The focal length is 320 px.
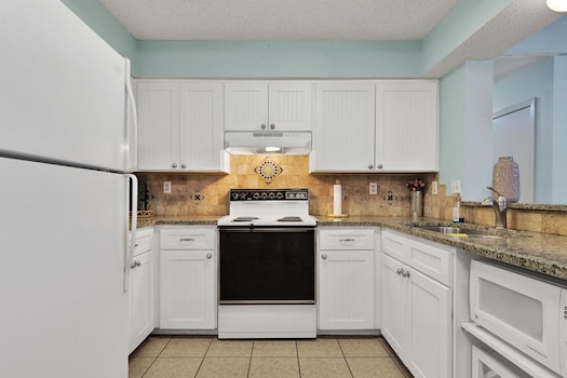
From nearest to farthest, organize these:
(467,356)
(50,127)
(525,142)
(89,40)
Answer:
(50,127), (89,40), (467,356), (525,142)

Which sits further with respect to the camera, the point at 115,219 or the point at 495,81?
the point at 495,81

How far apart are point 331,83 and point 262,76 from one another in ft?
1.96

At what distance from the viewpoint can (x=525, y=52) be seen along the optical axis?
2714 millimetres

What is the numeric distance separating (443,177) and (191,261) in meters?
2.21

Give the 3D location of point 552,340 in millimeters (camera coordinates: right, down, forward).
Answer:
(782, 442, 904)

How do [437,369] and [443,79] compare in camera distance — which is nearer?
[437,369]

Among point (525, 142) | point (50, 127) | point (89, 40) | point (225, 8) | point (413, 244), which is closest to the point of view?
point (50, 127)

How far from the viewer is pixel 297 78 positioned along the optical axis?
9.17 feet

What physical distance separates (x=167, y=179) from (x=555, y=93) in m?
3.77

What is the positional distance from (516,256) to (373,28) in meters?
2.17

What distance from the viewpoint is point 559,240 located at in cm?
142

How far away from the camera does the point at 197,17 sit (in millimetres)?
2435

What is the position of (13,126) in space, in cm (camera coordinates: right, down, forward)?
(-62, -14, 73)

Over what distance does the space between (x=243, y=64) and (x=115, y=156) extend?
6.07ft

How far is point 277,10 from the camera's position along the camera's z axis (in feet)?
7.66

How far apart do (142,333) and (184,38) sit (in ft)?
7.80

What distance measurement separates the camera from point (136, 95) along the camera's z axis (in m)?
2.76

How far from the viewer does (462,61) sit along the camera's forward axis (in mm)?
2431

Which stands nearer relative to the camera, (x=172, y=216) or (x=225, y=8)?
(x=225, y=8)

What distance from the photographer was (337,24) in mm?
2530

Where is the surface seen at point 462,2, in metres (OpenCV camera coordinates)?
(1.19, -1.23, 2.17)

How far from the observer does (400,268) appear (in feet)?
6.67
